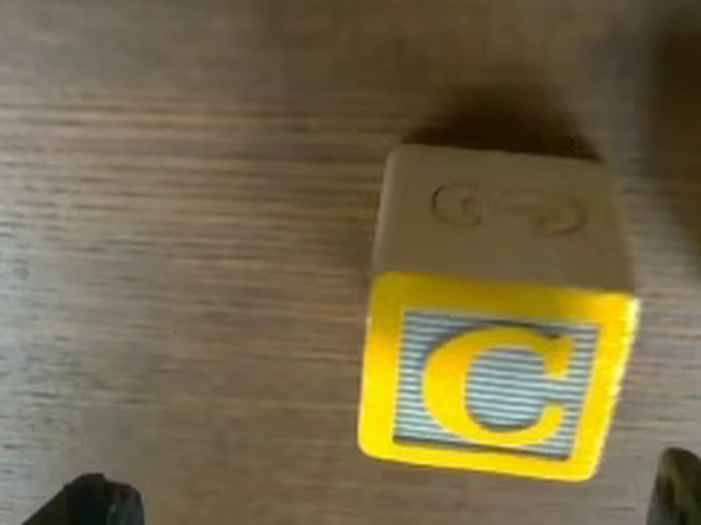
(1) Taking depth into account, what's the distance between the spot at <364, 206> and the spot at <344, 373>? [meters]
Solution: ~0.032 meters
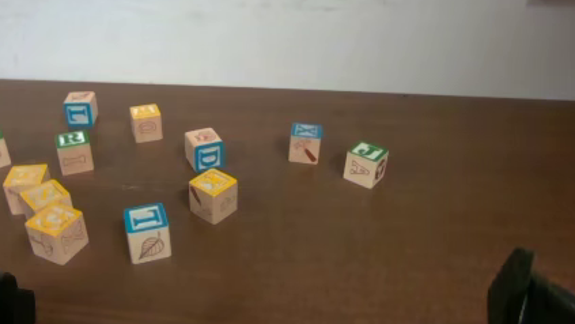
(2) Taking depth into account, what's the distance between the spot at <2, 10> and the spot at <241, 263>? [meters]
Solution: ~0.495 meters
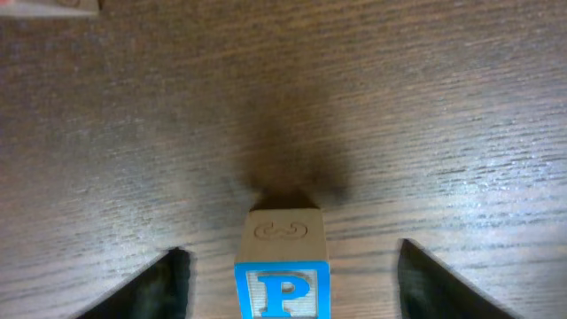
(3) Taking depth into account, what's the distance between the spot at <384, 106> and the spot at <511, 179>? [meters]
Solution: ~0.058 meters
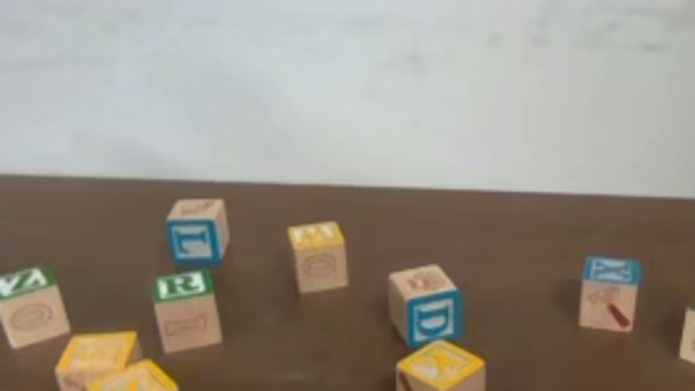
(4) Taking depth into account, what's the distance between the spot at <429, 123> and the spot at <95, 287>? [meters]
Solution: ~0.258 meters
